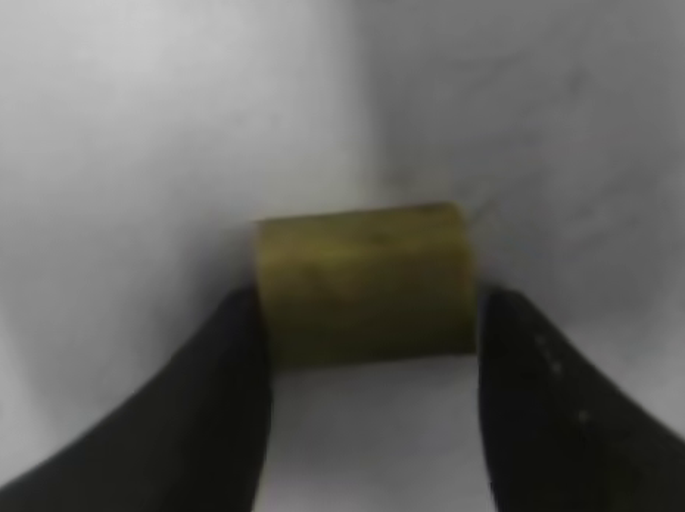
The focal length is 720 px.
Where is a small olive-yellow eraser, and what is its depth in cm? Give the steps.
Location: (363, 281)
Edges: (260, 297), (474, 275)
Size in the image = sqrt((474 - 260)**2 + (297 - 275)**2) = 215 px
Physical size ~ 3.3 cm
Depth = focal length * physical size / size in the image = 720 * 3.3 / 215 = 11.1 cm
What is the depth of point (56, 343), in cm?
12.3
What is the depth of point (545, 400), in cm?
8.6
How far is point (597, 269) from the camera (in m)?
0.122
